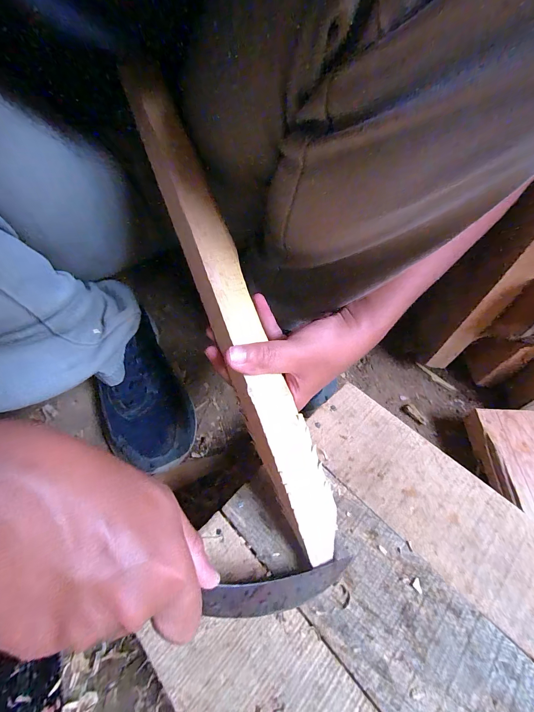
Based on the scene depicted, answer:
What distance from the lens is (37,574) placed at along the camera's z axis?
12.3 centimetres

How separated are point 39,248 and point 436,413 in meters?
0.47

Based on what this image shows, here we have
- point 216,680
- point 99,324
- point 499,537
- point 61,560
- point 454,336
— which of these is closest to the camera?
point 61,560

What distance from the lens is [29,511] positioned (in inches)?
4.83

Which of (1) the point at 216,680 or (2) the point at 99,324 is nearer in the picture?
(1) the point at 216,680

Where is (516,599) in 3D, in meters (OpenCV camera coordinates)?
(0.179, 0.175, 0.208)

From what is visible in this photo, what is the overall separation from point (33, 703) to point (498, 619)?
391 mm

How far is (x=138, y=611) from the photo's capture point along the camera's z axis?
5.50 inches

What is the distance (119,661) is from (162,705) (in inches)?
2.10

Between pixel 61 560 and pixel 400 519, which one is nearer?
pixel 61 560

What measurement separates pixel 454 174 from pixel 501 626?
288mm

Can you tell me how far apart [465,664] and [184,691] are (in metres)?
0.18

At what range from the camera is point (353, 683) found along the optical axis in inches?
7.23

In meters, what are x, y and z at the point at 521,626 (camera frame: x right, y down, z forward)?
(0.175, 0.186, 0.200)

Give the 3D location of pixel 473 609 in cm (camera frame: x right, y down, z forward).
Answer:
(14.7, 18.0, 20.6)

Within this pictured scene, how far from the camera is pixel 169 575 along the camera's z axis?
15.1 cm

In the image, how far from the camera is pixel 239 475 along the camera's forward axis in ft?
1.19

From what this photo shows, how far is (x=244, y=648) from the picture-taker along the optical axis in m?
0.20

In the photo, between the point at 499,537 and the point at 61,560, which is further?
the point at 499,537

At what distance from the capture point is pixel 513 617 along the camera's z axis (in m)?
0.20

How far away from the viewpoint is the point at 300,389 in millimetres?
242

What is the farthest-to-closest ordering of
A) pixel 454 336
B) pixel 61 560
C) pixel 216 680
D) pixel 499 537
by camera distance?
1. pixel 454 336
2. pixel 499 537
3. pixel 216 680
4. pixel 61 560

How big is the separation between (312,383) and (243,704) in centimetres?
21.0
